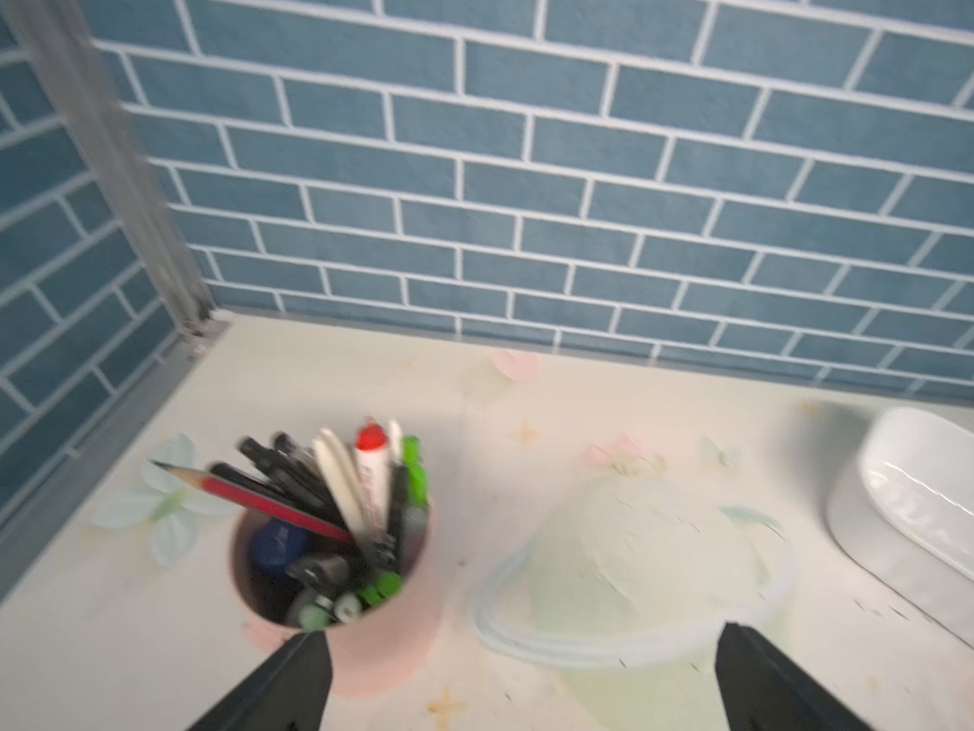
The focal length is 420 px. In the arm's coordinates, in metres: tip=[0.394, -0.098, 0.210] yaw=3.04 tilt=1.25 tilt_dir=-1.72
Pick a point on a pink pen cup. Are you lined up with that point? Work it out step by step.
Pink pen cup: pixel (380, 648)
Spot straight below the gripper: below the picture
Gap right in the picture ≈ -0.052 m
Gap up in the picture ≈ 0.032 m
Picture right, in the arm's axes = (cos(yaw), sin(yaw)) = (cos(3.04), sin(3.04)) = (-0.995, 0.101)
Picture up, in the arm's axes = (-sin(yaw), cos(yaw)) = (-0.101, -0.995)
Move = gap right × picture right + gap up × picture up = -0.052 × (-0.995, 0.101) + 0.032 × (-0.101, -0.995) = (0.049, -0.037) m
Goal = tip + move = (0.394, -0.098) + (0.049, -0.037) = (0.443, -0.135) m
Distance to move = √(0.049² + (-0.037)²) = 0.061 m
Lined up (within 0.02 m)? 0.061 ≥ 0.02, so no
